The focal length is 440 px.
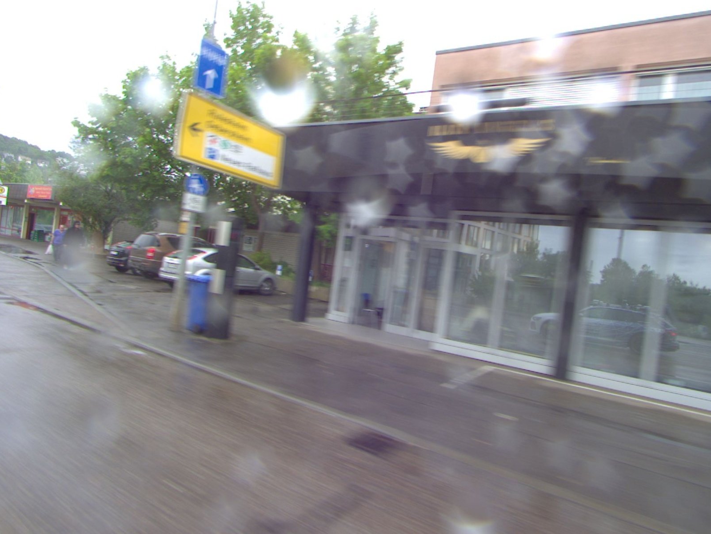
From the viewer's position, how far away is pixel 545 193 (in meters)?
6.90

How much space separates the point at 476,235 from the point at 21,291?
1132 cm

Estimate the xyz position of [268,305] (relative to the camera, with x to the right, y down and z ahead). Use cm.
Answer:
(-270, 118, 1384)

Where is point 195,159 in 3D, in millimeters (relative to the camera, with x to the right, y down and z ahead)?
(-2895, -1882, 8268)

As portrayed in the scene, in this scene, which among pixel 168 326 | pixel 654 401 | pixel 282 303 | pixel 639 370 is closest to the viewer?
pixel 654 401

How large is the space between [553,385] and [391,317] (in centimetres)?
470

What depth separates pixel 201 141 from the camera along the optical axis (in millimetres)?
8338

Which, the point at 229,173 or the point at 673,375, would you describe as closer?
the point at 673,375

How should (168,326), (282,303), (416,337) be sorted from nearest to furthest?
(168,326) < (416,337) < (282,303)

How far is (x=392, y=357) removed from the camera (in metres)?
8.13

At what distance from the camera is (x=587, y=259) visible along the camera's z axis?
769 centimetres

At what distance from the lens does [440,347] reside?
29.8ft

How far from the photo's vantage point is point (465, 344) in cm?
880

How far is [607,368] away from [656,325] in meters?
1.07

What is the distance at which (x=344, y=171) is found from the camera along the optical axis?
1029cm

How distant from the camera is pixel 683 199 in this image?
5886 millimetres

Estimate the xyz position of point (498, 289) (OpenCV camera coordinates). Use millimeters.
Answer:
(2821, 435, 8477)

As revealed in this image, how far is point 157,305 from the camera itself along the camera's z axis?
37.4 feet

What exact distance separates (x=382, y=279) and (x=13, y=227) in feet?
131

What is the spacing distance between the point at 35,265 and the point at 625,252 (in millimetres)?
20975

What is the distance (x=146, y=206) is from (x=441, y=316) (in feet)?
83.9

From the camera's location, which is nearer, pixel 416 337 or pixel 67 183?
pixel 416 337
